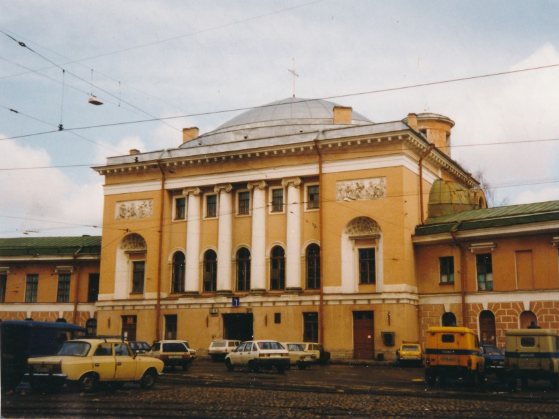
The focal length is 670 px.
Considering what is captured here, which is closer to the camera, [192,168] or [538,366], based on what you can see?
[538,366]

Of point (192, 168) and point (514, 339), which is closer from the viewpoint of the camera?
point (514, 339)

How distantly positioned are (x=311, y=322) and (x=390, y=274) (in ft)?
18.3

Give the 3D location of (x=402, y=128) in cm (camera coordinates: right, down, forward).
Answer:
(697, -458, 3822)

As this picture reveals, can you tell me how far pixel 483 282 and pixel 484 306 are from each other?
1.30m

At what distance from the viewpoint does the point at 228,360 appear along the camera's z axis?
3016 centimetres

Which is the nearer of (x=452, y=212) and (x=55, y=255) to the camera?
(x=452, y=212)

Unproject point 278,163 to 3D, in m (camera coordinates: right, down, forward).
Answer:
(-0.04, -2.86, 41.84)

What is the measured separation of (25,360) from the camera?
1983 cm

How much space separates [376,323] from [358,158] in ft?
31.4

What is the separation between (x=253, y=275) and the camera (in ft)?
137

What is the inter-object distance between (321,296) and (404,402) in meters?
21.8

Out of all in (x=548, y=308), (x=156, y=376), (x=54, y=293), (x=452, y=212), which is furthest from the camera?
(x=54, y=293)

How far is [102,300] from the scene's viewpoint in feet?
151

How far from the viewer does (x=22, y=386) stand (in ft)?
63.1

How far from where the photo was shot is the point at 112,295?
45975 mm

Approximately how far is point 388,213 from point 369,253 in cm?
265

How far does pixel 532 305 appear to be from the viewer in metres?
34.2

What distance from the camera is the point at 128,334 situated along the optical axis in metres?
44.9

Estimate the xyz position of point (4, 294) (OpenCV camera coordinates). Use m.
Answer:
(-20.22, 6.22, 49.45)

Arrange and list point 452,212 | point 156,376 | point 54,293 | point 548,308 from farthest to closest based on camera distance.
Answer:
1. point 54,293
2. point 452,212
3. point 548,308
4. point 156,376

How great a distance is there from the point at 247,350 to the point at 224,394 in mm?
10828

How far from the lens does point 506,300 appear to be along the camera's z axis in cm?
3512
